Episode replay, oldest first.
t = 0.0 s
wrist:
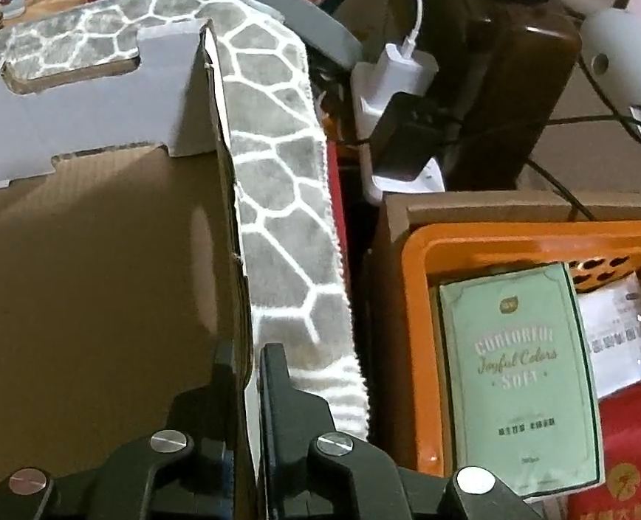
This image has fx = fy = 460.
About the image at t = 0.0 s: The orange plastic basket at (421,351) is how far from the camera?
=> roughly 0.225 meters
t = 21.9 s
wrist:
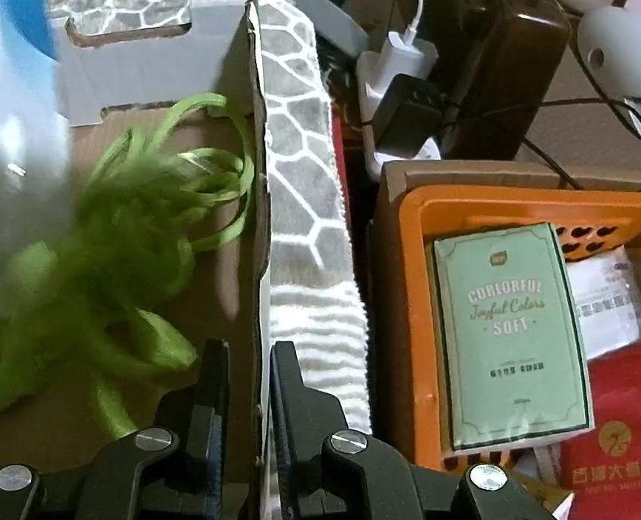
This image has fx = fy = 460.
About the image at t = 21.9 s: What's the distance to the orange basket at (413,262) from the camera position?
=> roughly 0.255 meters
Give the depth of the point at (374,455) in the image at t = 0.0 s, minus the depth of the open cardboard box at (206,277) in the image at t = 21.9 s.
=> -0.089 meters
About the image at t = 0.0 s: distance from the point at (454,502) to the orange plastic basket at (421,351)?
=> roughly 0.157 meters
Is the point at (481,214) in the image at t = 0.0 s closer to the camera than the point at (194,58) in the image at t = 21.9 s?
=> nope
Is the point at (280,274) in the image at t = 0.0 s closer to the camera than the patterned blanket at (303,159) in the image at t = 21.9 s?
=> yep
